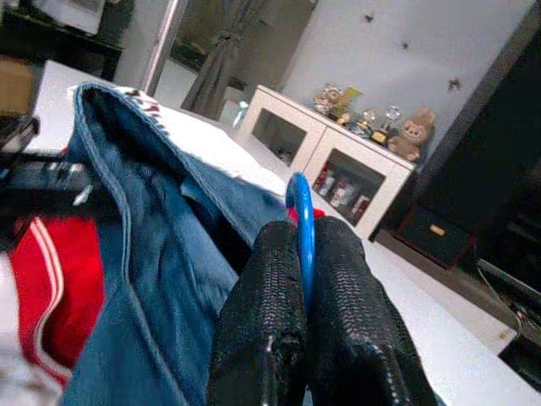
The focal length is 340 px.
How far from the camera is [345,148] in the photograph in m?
1.30

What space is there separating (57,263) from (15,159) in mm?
165

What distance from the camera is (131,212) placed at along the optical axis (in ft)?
0.48

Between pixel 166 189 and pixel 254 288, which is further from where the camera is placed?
pixel 166 189

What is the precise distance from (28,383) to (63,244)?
5.43 inches

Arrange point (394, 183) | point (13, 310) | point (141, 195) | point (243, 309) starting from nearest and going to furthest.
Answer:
point (243, 309), point (141, 195), point (13, 310), point (394, 183)

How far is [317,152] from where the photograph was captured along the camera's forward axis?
53.46 inches

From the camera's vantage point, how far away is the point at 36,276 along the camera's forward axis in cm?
28.4

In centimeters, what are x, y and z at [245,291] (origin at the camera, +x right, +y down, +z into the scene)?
(-0.5, 1.7, 6.5)

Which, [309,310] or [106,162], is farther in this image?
[106,162]

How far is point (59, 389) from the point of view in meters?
0.21

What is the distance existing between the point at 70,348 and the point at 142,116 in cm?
18.3

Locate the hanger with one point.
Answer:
(301, 207)

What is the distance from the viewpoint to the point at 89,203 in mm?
163

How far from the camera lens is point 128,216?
14.4cm

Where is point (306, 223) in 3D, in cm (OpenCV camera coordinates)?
(0.9, 0.6, 8.1)

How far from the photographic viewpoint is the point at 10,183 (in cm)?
15.8

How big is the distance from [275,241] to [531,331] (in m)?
1.40
